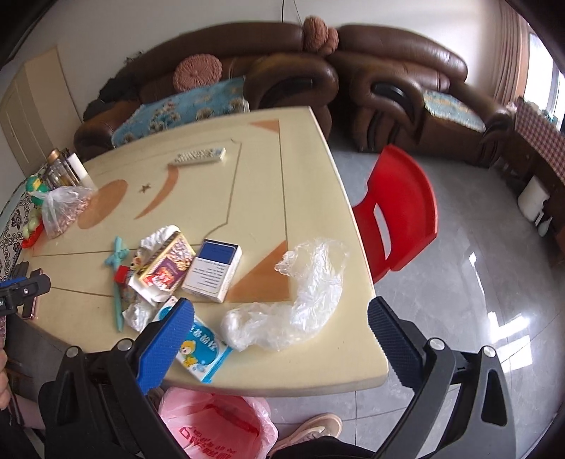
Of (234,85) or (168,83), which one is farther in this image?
(168,83)

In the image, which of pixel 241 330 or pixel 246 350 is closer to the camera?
pixel 241 330

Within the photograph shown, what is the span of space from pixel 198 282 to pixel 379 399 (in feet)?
2.192

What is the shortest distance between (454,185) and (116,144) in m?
2.224

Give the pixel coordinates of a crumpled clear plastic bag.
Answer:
(296, 303)

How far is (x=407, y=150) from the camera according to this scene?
116.8 centimetres

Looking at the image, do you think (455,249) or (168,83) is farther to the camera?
(168,83)

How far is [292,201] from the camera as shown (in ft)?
1.253

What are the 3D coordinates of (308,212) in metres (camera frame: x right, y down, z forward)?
(0.048, -0.043, 0.364)

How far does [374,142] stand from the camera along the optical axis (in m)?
1.168

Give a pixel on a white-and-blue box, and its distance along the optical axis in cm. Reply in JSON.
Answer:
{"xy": [213, 270], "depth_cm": 28.6}

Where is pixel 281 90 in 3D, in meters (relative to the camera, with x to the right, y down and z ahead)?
(0.008, -0.749, 0.915)

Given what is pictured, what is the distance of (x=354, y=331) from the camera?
0.242 meters

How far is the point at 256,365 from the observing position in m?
0.229

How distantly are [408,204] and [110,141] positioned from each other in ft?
5.432

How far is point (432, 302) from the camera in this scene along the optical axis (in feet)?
2.185

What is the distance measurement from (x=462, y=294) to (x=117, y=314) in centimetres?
111.5

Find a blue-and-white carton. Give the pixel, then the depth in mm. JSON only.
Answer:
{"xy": [199, 347], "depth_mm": 222}

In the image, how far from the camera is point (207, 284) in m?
0.275

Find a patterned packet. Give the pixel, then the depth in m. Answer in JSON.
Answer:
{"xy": [167, 266], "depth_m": 0.266}

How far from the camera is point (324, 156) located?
0.460 m
